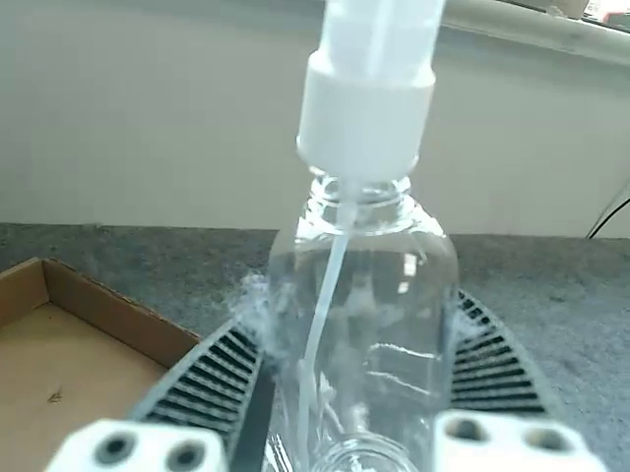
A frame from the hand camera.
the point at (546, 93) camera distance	49.2 centimeters
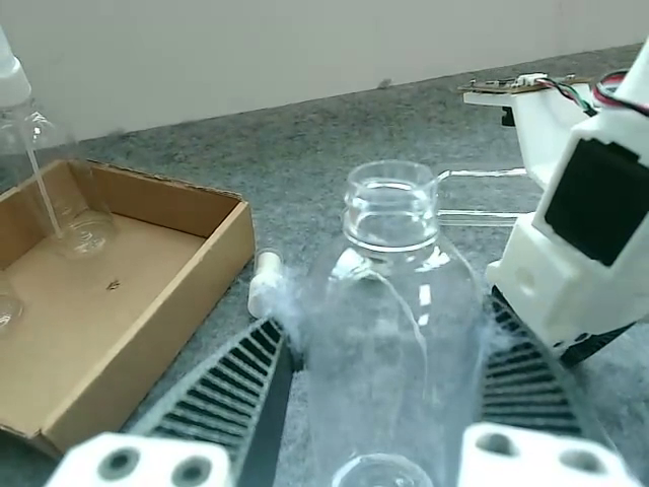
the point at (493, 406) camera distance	9.1 centimeters
